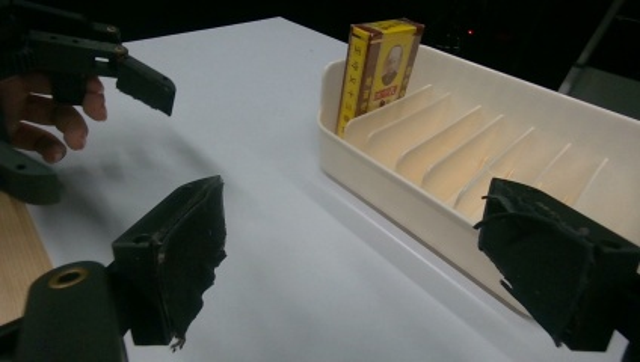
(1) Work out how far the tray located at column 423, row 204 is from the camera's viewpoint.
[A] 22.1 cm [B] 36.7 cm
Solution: A
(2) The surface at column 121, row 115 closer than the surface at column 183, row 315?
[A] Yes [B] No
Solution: B
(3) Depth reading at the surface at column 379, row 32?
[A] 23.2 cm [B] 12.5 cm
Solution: A
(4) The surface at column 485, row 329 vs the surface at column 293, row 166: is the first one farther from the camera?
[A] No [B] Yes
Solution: A
